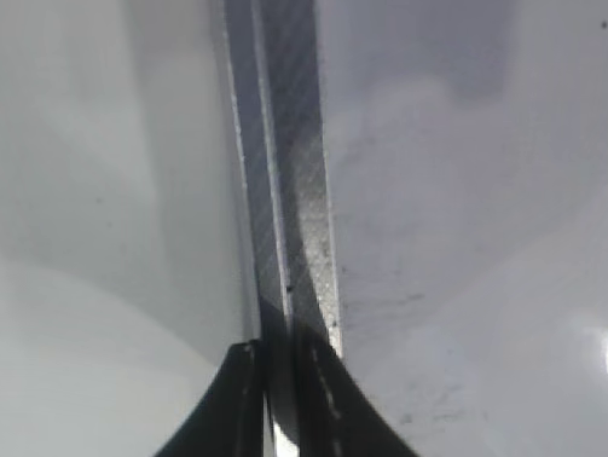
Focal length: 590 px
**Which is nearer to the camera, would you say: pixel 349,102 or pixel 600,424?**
pixel 349,102

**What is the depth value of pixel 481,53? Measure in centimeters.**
10.6 cm.

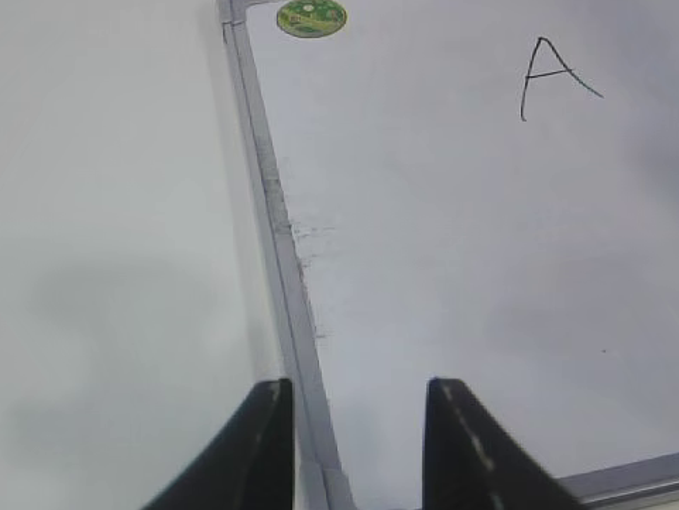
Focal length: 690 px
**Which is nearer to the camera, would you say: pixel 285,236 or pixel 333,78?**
pixel 285,236

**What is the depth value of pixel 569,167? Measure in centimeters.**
43.5 cm.

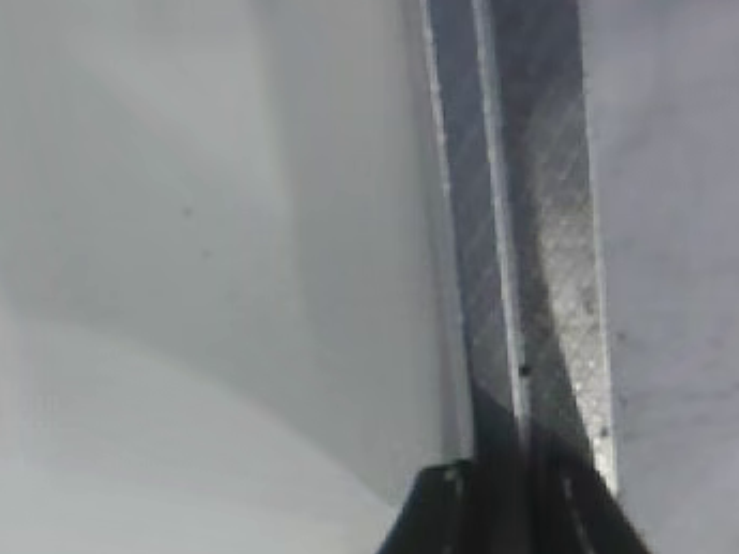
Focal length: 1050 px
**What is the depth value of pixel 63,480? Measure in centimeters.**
11.8 cm.

